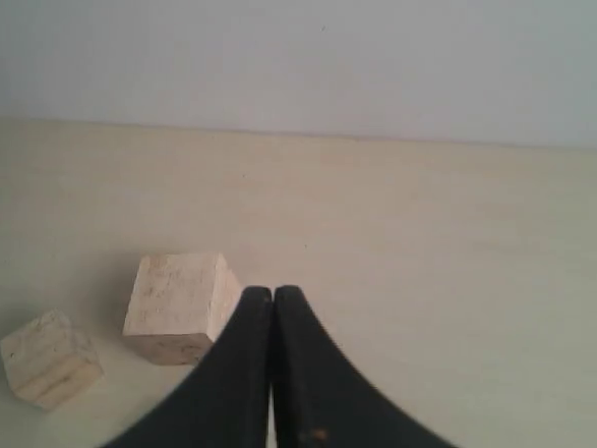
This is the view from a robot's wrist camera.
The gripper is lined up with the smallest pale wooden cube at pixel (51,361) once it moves 18.4 cm to the left and 22.3 cm down.
